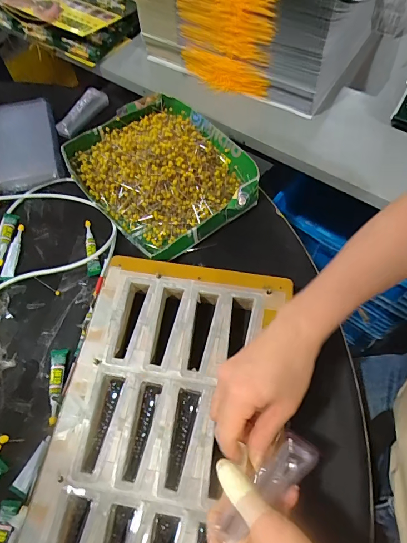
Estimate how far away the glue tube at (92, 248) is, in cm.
49.4
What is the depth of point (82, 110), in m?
0.595
